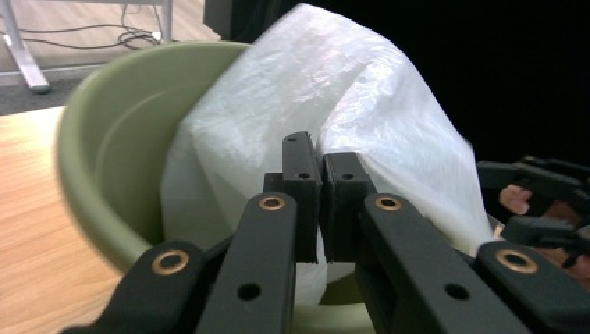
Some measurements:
Determine the distance from the spot at <299, 185> to the spot at <123, 78>. I need it in centimetres. Roughly is fine. -> 14
Determine the distance from the spot at <336, 156> to the spot at <137, 173>. I need it in centimetres. Roughly is fine. -> 15
Determine the distance from the spot at <70, 93> to the spot at <160, 36>. I need it in centimetres. Roughly is fine. -> 76
